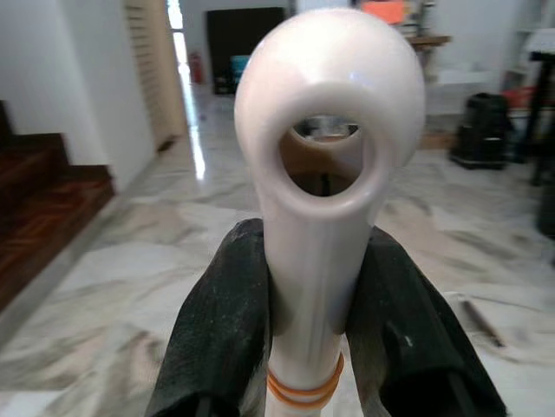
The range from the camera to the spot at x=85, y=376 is 910 millimetres.
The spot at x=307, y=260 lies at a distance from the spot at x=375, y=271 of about 18 millimetres.
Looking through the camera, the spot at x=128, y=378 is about 902 millimetres away.
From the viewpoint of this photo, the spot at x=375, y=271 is 75 millimetres away.
